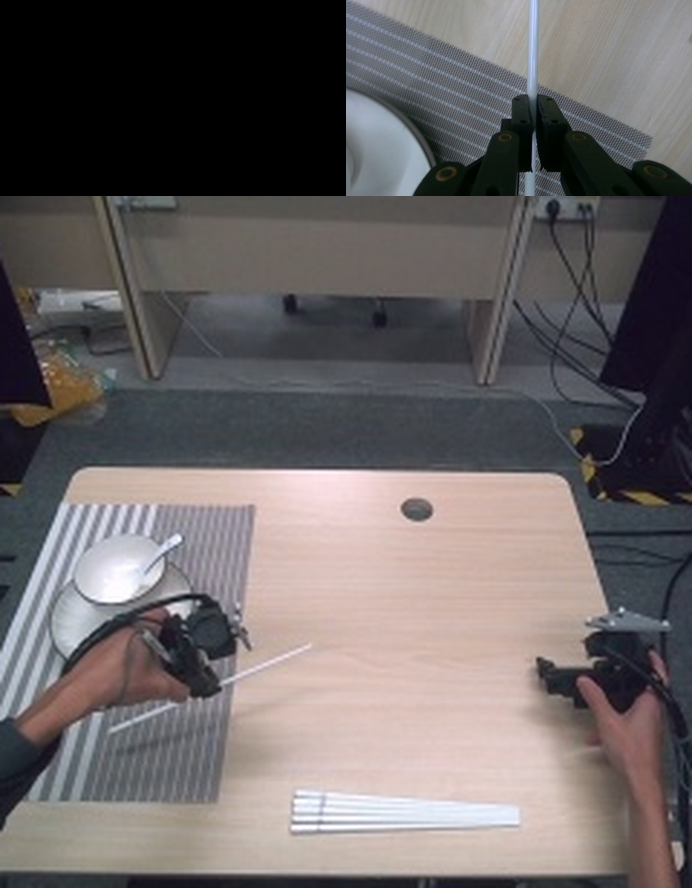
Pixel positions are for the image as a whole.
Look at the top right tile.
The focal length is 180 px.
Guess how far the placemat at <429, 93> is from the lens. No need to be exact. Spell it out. one hundred sixty-four millimetres
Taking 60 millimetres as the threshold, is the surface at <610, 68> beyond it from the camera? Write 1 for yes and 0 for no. 1
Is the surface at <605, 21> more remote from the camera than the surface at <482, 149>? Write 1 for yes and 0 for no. 0
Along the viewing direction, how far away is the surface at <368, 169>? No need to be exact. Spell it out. one hundred seventy-one millimetres
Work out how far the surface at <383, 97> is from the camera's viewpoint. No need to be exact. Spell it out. one hundred sixty-eight millimetres
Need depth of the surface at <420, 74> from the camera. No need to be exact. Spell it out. one hundred sixty-two millimetres
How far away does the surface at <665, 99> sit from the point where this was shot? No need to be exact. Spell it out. one hundred fifty-two millimetres
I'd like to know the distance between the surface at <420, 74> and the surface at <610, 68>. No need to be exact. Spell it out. one hundred seventy millimetres
